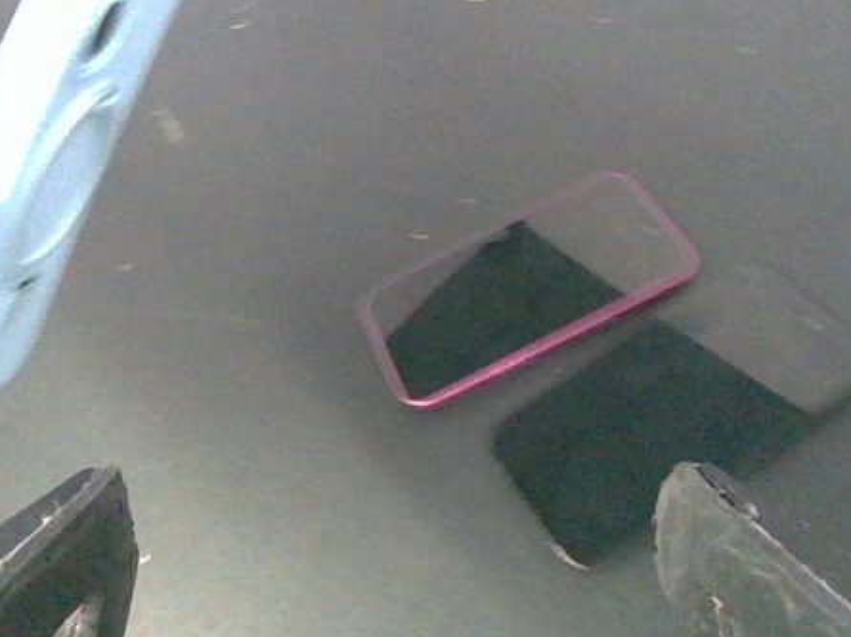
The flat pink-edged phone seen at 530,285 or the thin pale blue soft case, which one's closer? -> the thin pale blue soft case
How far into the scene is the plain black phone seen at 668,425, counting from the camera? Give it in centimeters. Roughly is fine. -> approximately 30 cm
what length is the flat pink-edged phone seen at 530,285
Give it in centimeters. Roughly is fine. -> approximately 16 cm
